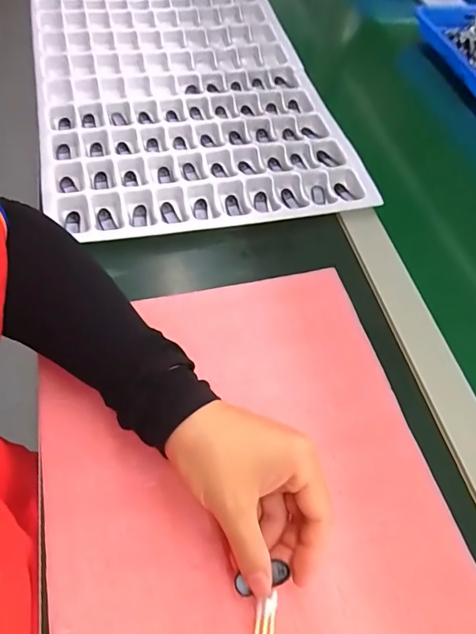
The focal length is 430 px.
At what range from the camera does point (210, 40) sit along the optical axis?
2.019 ft

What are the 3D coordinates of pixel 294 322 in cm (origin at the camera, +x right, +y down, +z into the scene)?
(4.5, 0.6, 35.5)

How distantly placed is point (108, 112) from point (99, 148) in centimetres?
6.5

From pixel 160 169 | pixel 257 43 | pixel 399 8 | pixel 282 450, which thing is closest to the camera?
pixel 282 450

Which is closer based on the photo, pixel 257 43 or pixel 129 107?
pixel 129 107

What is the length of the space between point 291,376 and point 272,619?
0.16 metres

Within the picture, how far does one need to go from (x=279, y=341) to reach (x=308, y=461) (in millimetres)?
123

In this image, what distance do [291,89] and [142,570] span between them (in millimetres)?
551

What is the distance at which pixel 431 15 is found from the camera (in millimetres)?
704

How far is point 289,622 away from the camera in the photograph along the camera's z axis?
238 mm

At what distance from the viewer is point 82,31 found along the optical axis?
1.970 ft

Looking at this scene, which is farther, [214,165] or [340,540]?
[214,165]

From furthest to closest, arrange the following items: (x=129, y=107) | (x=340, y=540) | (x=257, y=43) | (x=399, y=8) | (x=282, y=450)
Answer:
(x=399, y=8), (x=257, y=43), (x=129, y=107), (x=340, y=540), (x=282, y=450)

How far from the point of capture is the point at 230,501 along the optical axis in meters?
0.22

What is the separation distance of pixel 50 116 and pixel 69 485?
430 mm

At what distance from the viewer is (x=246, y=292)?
1.221ft

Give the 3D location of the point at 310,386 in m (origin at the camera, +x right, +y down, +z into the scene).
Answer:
(0.054, 0.053, 0.324)

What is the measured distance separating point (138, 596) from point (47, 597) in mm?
51

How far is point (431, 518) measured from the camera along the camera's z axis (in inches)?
11.54

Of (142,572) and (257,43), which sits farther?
(257,43)

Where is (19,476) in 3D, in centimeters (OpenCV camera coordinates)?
(-16.0, 11.7, 29.9)

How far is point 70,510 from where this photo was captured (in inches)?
10.23

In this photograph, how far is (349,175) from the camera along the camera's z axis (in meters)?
0.48
